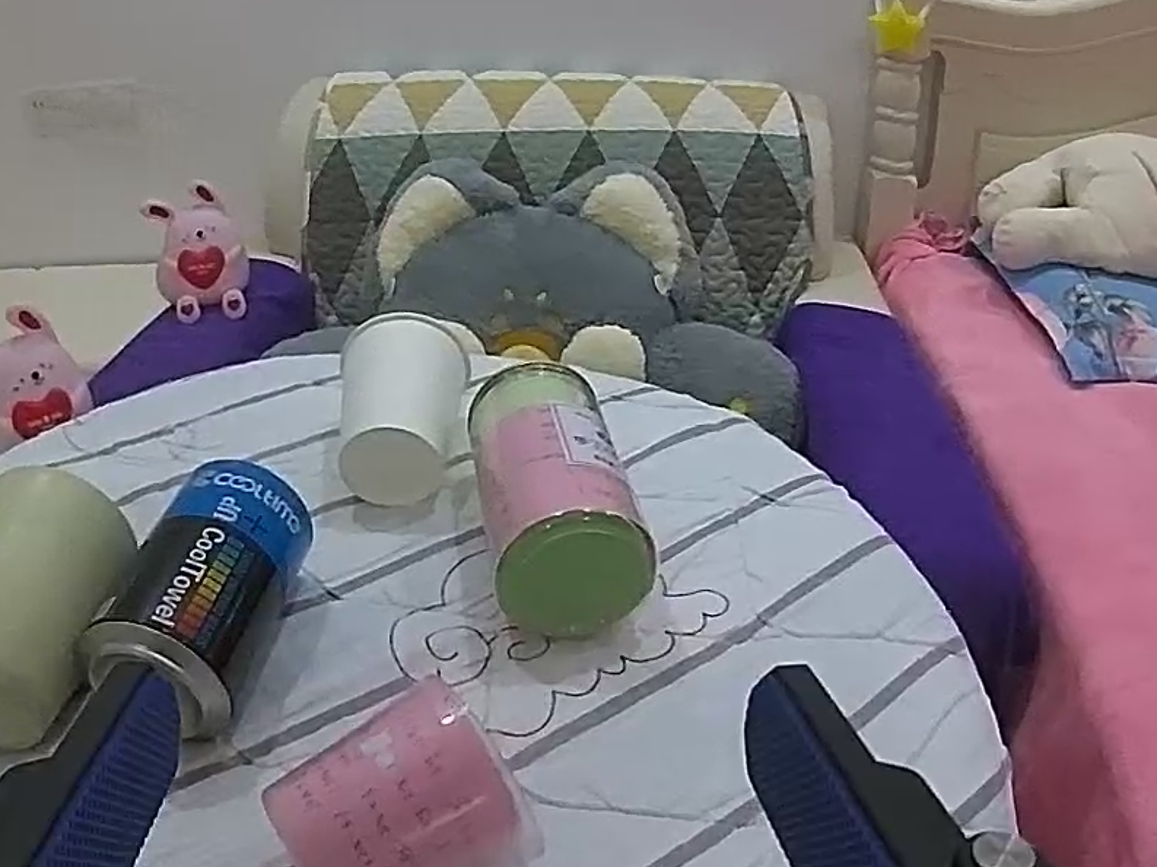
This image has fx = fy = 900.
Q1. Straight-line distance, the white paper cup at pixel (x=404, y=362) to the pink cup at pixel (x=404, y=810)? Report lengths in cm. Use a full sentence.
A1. The vector from the white paper cup at pixel (x=404, y=362) to the pink cup at pixel (x=404, y=810) has a length of 27 centimeters.

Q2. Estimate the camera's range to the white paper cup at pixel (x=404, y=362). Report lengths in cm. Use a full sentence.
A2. The depth of the white paper cup at pixel (x=404, y=362) is 46 centimeters.

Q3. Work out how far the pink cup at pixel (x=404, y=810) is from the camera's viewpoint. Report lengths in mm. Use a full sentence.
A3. The distance from the camera to the pink cup at pixel (x=404, y=810) is 238 millimeters.

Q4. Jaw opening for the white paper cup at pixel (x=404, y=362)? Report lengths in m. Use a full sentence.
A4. The physical width of the white paper cup at pixel (x=404, y=362) comes out to 0.06 meters.

